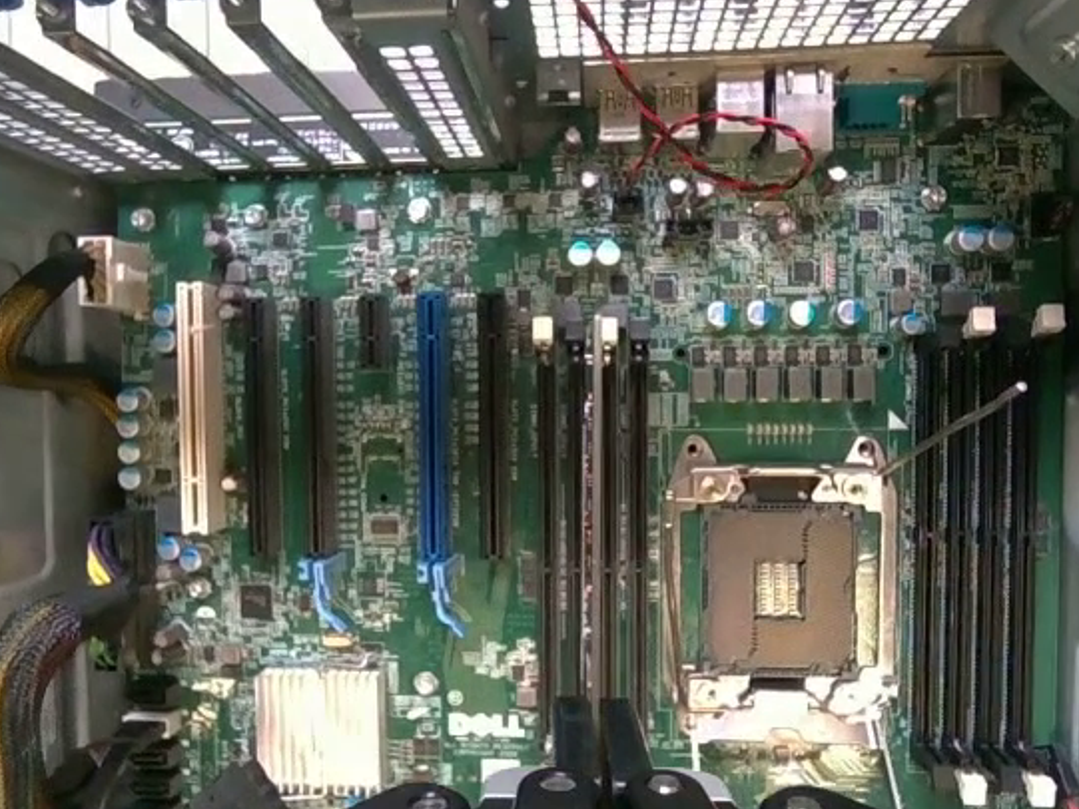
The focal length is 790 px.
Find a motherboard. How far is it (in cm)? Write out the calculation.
Pixel: (485, 445)
Endpoints: (120, 479), (1060, 486)
Apparent span = √((1060 - 120)² + (486 - 479)²) = 940 px
Real span ≈ 31.7 cm
Distance = focal length · real span / apparent span = 790 · 31.7 / 940 = 26.6 cm
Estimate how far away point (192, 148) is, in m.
0.25
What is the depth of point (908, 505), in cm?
26.0
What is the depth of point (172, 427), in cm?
28.0
